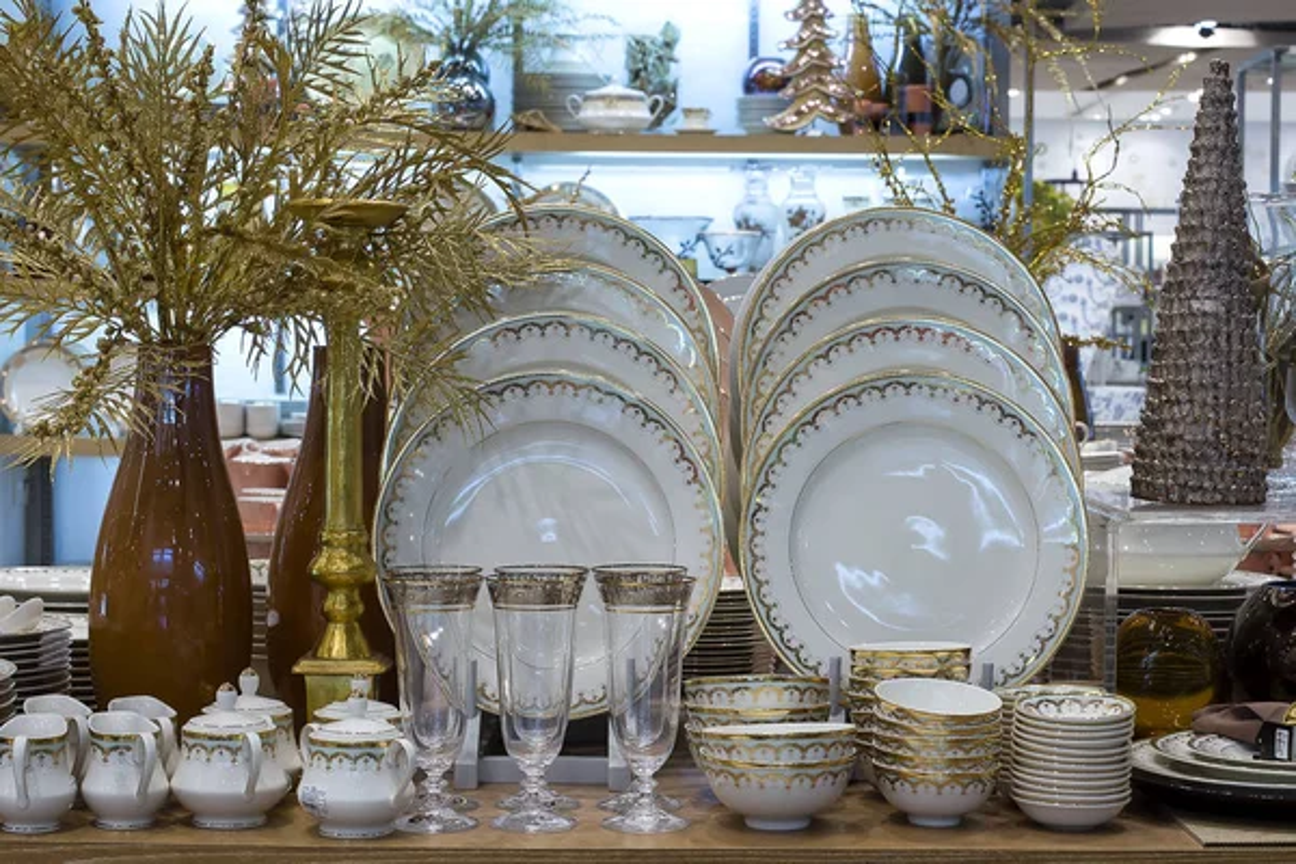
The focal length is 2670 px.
(1) How much length does the gold christmas tree ornament at <1206, 333> have? No need to be exact. Use a full sentence.
Solution: Judging from the image, the gold christmas tree ornament at <1206, 333> is about 0.4 m long.
(2) Planning a pinch grasp on the decorative rim plate at <556, 504>: how wide is it? No need to be exact. Use a full sentence.
Solution: The breadth of the decorative rim plate at <556, 504> is about 0.3 m.
(3) What depth does the camera see the clear drinking glass at <534, 681> at? No need to be exact. Use a full sentence.
Solution: The picture puts the clear drinking glass at <534, 681> at a depth of 2.0 m.
(4) Say the depth of the decorative rim plate at <556, 504>. No need to be exact. Use a full sentence.
Solution: The estimated depth of the decorative rim plate at <556, 504> from the camera is 2.2 m.
(5) Compared to 0.2 m, is the brown ceramic vase at <169, 549> wider? True or false?
Solution: false
(6) What distance separates the gold christmas tree ornament at <1206, 333> from the camera? No need to be exact. Use a full sentence.
Solution: The scene depth at the gold christmas tree ornament at <1206, 333> is 2.2 m.
